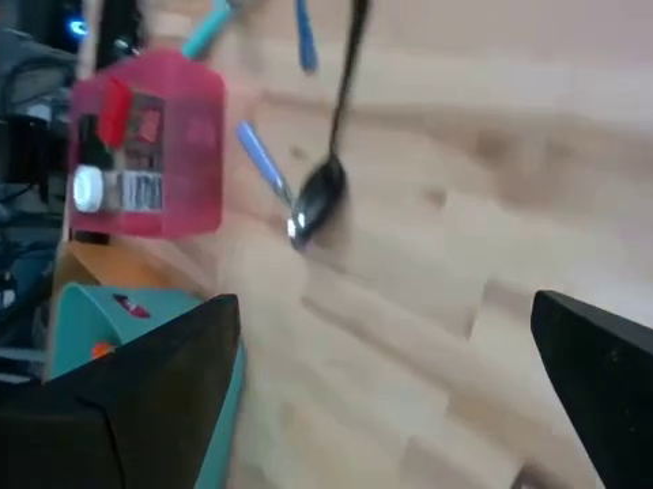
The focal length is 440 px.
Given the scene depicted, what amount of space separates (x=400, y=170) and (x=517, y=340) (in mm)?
140

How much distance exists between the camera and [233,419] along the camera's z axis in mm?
460

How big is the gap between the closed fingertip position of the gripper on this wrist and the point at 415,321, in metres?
0.214

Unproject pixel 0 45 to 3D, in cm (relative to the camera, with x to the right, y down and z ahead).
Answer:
(-98.4, -60.4, 138.9)

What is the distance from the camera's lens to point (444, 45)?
0.292 metres

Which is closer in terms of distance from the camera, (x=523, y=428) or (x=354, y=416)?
(x=523, y=428)

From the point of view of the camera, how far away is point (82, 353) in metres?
0.494

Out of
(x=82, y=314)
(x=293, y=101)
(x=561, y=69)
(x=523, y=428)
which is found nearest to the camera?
(x=561, y=69)

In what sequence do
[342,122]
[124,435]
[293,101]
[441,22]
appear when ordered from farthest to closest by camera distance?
[293,101]
[342,122]
[441,22]
[124,435]

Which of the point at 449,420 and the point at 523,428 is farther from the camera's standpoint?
the point at 449,420

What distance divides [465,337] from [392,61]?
203 millimetres

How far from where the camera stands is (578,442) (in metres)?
0.241

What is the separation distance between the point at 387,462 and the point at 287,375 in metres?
0.120

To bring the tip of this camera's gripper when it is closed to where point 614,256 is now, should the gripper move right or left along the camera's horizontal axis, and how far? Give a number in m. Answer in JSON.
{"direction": "right", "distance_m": 0.137}

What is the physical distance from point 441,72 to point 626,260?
16.4 centimetres

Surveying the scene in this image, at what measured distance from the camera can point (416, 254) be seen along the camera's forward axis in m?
0.312

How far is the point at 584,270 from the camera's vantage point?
237mm

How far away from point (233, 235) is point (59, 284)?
13.45 inches

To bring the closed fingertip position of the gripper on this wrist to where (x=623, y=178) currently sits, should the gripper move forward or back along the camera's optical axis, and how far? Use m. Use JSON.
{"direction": "forward", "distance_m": 0.114}

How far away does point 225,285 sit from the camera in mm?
475

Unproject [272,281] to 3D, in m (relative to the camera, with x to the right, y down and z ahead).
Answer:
(-0.049, 0.035, 0.420)

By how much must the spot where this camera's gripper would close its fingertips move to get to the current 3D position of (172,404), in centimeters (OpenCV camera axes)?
(-4.3, 0.9, -3.1)

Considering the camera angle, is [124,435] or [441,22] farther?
[441,22]

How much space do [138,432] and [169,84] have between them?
41.0 cm

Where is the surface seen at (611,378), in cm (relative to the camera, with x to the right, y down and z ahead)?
(5.5, 2.6, 8.1)

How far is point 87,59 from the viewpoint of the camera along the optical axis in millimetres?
709

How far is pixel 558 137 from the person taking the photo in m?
0.244
